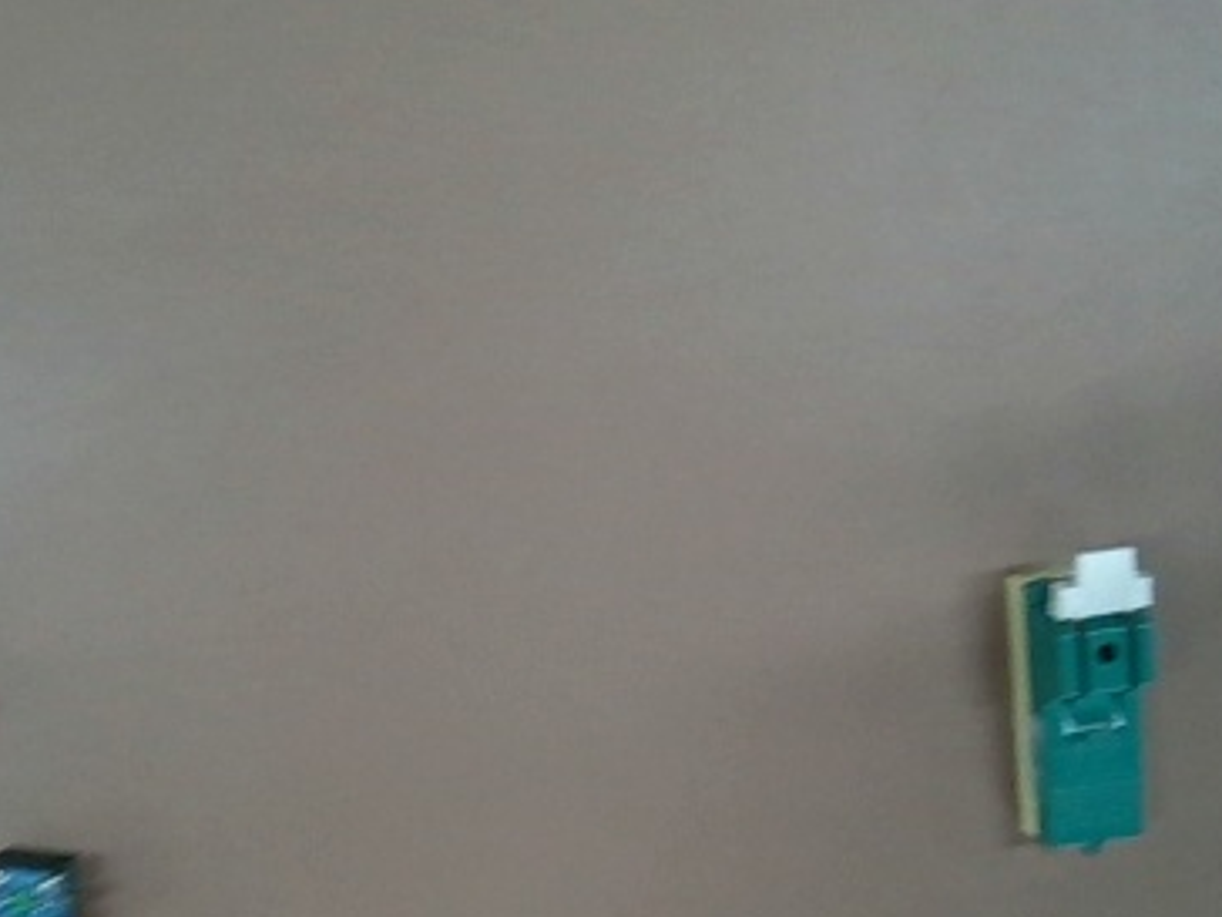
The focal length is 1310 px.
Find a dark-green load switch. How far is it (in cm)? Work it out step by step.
Position in the image: (1082, 623)
Opposite edges: (1012, 700), (1143, 700)
Span in the image = 1143 - 1012 = 131 px
Actual span ≈ 5.3 cm
Distance = focal length × actual span / span in the image = 1310 × 5.3 / 131 = 53.0 cm
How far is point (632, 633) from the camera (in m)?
0.582
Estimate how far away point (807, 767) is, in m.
0.596
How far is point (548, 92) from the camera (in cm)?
54.3
